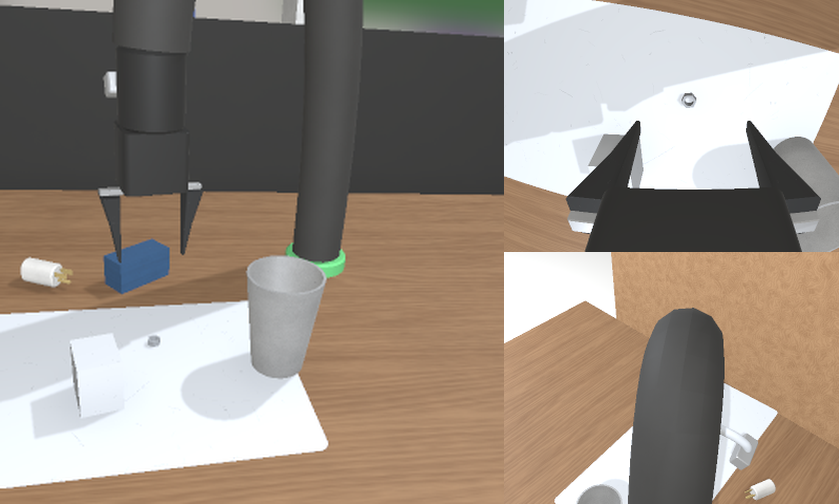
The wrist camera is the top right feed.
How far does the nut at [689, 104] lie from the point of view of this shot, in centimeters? 27.6 cm from the camera.
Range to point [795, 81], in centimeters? I'd estimate 25.7 cm.
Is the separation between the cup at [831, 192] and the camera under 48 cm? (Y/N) Y
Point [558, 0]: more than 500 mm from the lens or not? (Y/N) N
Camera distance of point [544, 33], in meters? About 0.252 m from the camera.
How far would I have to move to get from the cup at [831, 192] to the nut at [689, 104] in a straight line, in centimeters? About 15.5 cm apart.
